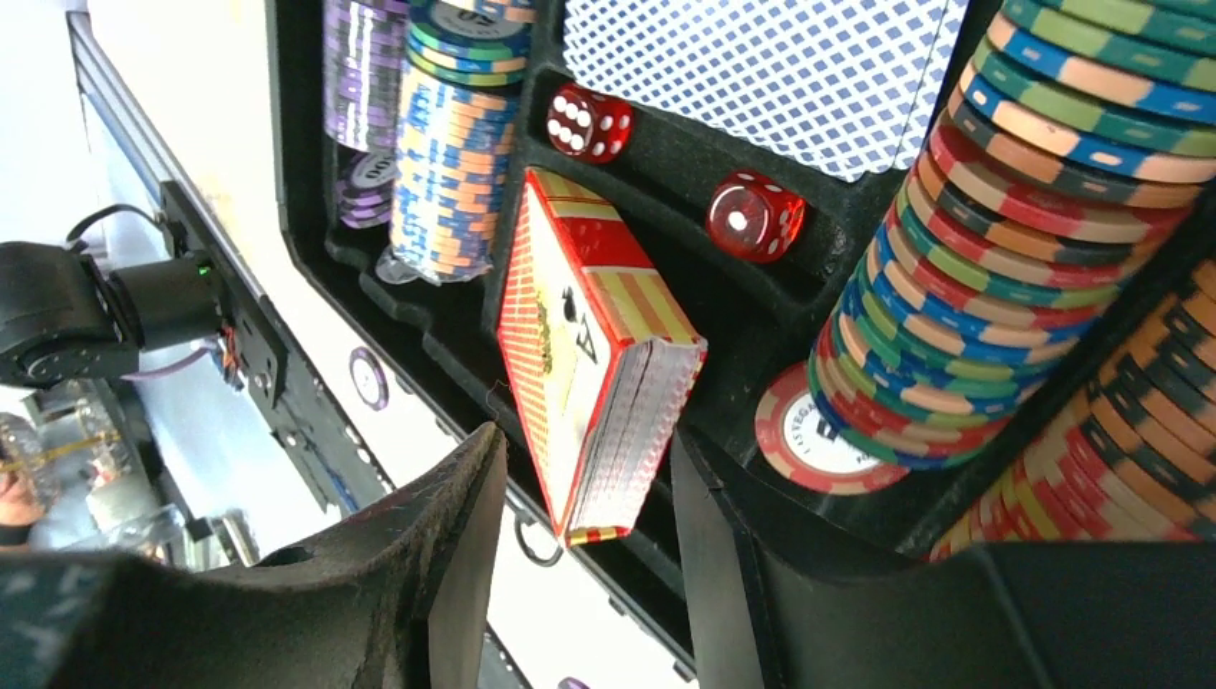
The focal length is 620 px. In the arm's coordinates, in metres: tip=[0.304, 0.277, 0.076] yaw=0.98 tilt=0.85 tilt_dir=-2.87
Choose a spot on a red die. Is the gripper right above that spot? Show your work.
Red die: at (753, 218)
Going straight down, the gripper lands at: (591, 434)
Error right in the picture ≈ 0.020 m
Error up in the picture ≈ 0.049 m
Picture right, in the arm's axes = (cos(yaw), sin(yaw)) = (cos(0.98), sin(0.98)) = (0.557, 0.830)
Picture up, in the arm's axes = (-sin(yaw), cos(yaw)) = (-0.830, 0.557)
Move = error right * picture right + error up * picture up = 0.020 * (0.557, 0.830) + 0.049 * (-0.830, 0.557) = (-0.030, 0.044) m
Goal = tip + move = (0.304, 0.277) + (-0.030, 0.044) = (0.274, 0.321) m
Length of the move = sqrt((-0.030)^2 + 0.044^2) = 0.053 m
Lined up (within 0.02 m)? 0.053 >= 0.02, so no
